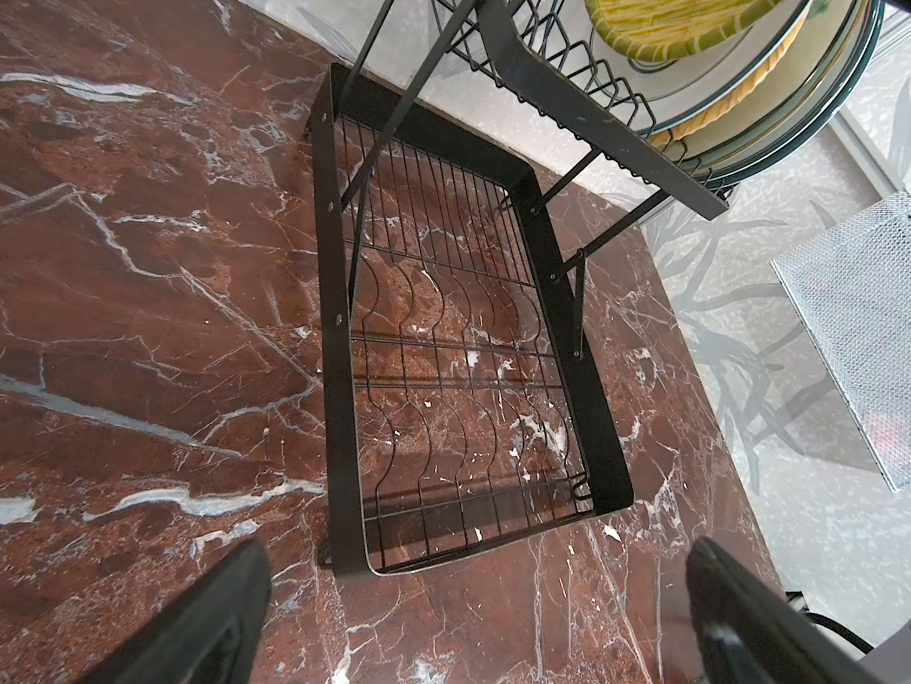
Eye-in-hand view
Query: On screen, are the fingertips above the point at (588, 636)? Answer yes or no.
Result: Yes.
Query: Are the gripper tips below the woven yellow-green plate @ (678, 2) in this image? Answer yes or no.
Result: Yes.
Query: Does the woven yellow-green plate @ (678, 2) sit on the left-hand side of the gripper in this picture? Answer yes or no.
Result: No.
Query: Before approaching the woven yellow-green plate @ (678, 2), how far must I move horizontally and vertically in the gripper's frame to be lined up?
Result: Right: 123 mm; up: 136 mm.
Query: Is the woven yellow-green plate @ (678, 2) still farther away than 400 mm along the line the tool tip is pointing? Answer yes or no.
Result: No.
